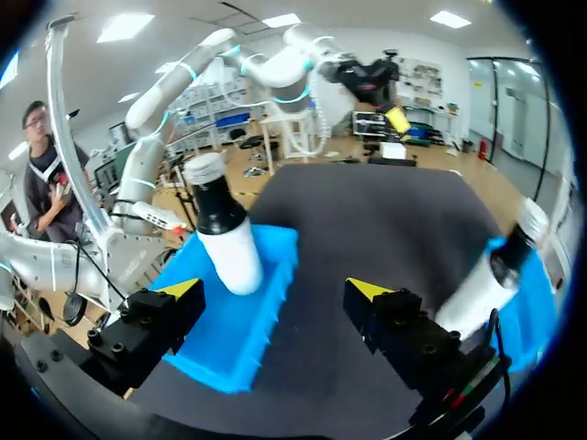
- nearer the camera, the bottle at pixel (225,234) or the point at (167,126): bottle at pixel (225,234)
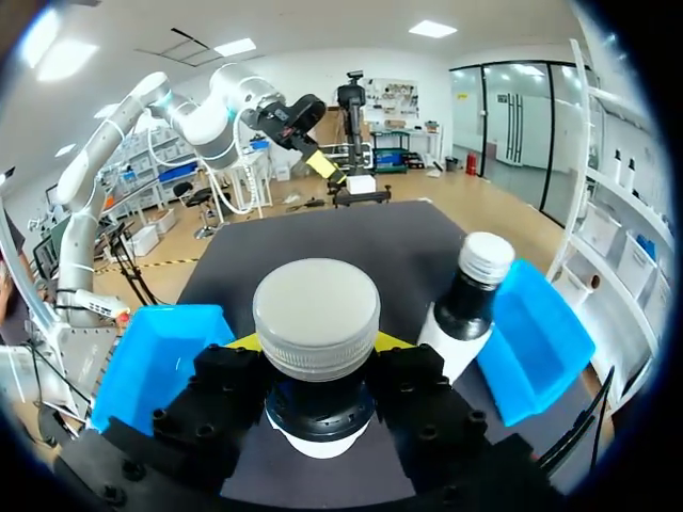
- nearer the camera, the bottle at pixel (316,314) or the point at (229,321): bottle at pixel (316,314)
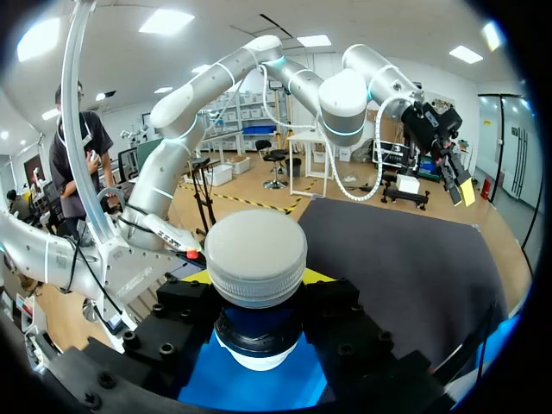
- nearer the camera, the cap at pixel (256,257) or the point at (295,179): cap at pixel (256,257)
